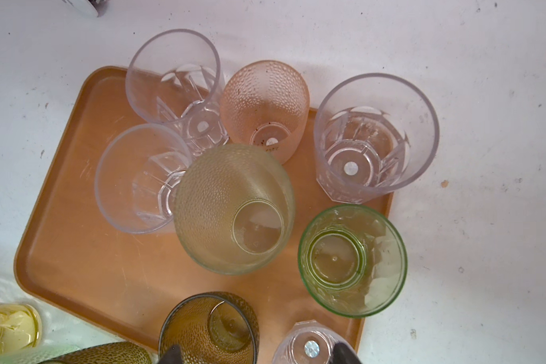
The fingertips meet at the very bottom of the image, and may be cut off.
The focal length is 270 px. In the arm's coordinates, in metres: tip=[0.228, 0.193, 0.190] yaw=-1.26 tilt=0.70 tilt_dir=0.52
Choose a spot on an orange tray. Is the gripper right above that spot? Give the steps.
Orange tray: at (115, 277)
Where the gripper would land: (279, 300)
Gap right in the image: about -0.180 m
Gap up in the image: about 0.020 m
Image right, in the arm's axes = (cos(yaw), sin(yaw)) = (cos(-1.26), sin(-1.26)) = (0.306, -0.952)
Image up, in the arm's axes = (-sin(yaw), cos(yaw)) = (0.952, 0.306)
Move = gap right * image right + gap up * image up = -0.180 * (0.306, -0.952) + 0.020 * (0.952, 0.306) = (-0.036, 0.177) m
Goal = tip + move = (0.228, 0.193) + (-0.036, 0.177) = (0.192, 0.370) m
Distance to move = sqrt((-0.036)^2 + 0.177^2) = 0.181 m
Lined up (within 0.02 m)? 0.181 >= 0.02, so no
